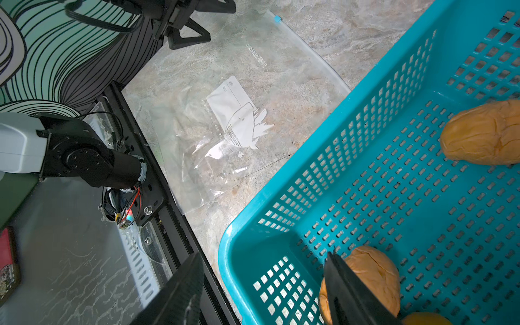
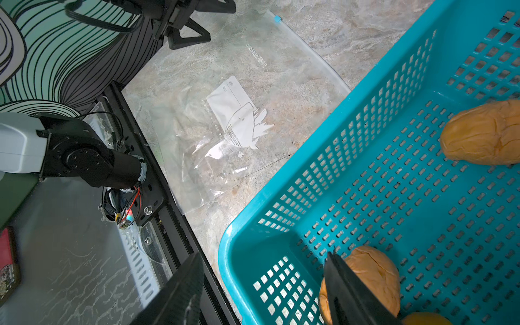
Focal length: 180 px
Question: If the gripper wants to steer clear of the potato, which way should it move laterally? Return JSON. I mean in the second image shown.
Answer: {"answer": "left"}

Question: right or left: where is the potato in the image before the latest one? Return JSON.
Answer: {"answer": "right"}

